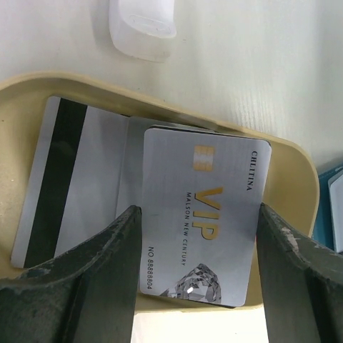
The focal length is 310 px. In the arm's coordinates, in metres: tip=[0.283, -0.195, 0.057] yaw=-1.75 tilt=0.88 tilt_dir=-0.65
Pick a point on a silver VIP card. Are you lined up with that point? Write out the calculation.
Silver VIP card: pixel (204, 207)
Where the gripper would land, going straight down: (200, 211)
Offset right in the picture ≈ -0.003 m
Offset up in the picture ≈ 0.005 m
Picture right, in the arm's axes = (cos(yaw), sin(yaw)) = (cos(-1.75), sin(-1.75)) = (-0.178, -0.984)
Picture up, in the arm's axes = (-sin(yaw), cos(yaw)) = (0.984, -0.178)
Move = offset right · picture right + offset up · picture up = -0.003 · (-0.178, -0.984) + 0.005 · (0.984, -0.178) = (0.005, 0.002) m
Goal = tip + move = (0.283, -0.195) + (0.005, 0.002) = (0.288, -0.193) m
Length of the move = √(0.005² + 0.002²) = 0.005 m
Lined up (within 0.02 m)? 0.005 < 0.02, so yes
